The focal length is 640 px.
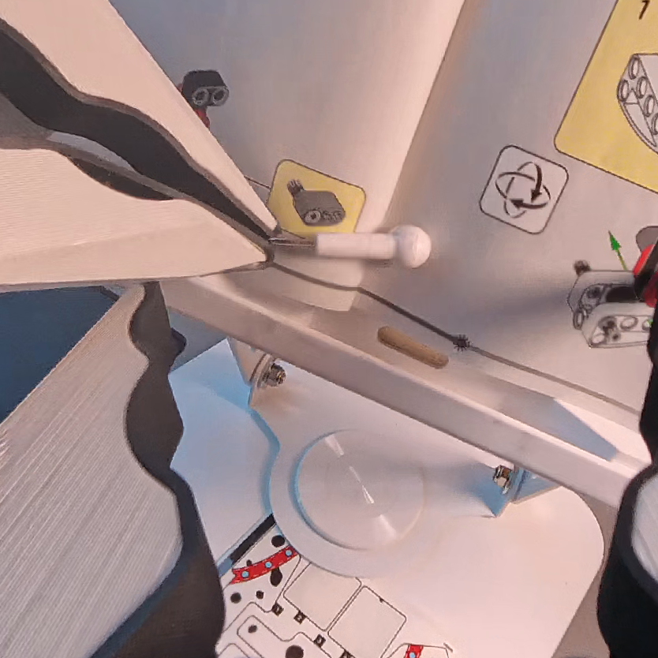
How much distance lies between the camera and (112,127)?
119 millimetres

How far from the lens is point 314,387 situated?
343 millimetres

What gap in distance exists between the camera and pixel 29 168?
106 millimetres

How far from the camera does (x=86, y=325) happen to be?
36.0 centimetres

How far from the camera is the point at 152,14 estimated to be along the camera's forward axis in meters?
0.147

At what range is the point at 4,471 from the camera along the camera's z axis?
88 millimetres

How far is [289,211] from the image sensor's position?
14.8cm

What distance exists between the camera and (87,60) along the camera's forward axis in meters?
0.113

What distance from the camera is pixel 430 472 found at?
1.041 ft
